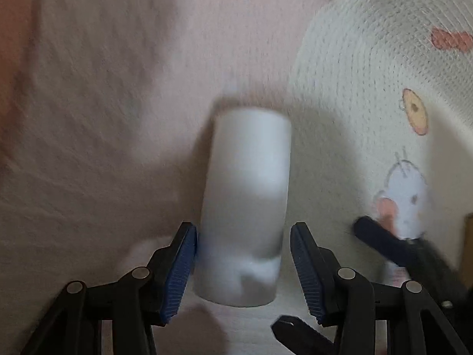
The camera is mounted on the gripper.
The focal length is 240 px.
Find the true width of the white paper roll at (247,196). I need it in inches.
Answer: Probably around 1.8 in.
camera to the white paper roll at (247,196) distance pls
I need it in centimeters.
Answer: The depth is 11.9 cm.
